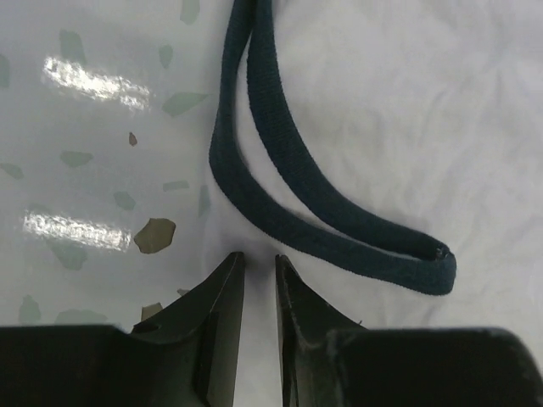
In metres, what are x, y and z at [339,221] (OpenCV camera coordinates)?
(0.030, 0.007, 0.159)

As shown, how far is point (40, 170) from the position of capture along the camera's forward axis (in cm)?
12.7

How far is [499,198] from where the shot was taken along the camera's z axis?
179mm

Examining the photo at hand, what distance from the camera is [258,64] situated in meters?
0.135

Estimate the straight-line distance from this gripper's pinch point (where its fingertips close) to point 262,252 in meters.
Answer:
0.008

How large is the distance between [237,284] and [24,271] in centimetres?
9.2

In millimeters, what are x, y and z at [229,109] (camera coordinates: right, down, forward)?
(-20, -40, 137)

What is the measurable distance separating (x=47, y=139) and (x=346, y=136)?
4.81 inches

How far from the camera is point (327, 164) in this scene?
15.2cm

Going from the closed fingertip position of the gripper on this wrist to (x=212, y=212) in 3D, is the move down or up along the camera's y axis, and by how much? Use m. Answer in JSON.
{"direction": "up", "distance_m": 0.022}

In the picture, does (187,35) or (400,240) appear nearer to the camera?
(187,35)

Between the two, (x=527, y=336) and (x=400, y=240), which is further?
(x=527, y=336)

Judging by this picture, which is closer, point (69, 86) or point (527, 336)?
point (69, 86)

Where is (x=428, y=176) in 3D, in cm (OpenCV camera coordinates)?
(7.7, -1.5, 16.6)

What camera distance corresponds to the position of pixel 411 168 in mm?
162

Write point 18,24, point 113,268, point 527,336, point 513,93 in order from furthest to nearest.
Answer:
point 527,336 → point 513,93 → point 113,268 → point 18,24

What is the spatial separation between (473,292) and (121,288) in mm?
190

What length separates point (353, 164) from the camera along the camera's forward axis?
15.5 centimetres

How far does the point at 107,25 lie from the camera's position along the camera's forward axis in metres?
0.120

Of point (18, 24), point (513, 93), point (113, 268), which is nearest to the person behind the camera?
point (18, 24)

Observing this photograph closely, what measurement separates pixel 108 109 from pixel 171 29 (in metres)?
0.039

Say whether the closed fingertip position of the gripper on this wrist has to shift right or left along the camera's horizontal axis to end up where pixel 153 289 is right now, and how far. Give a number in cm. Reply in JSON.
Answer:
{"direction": "left", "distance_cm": 4.7}

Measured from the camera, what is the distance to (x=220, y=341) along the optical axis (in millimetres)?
78

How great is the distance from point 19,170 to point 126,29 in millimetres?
67

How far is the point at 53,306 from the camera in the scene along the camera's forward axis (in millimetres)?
141

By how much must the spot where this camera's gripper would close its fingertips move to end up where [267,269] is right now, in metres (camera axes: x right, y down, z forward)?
(0.004, 0.006, 0.011)
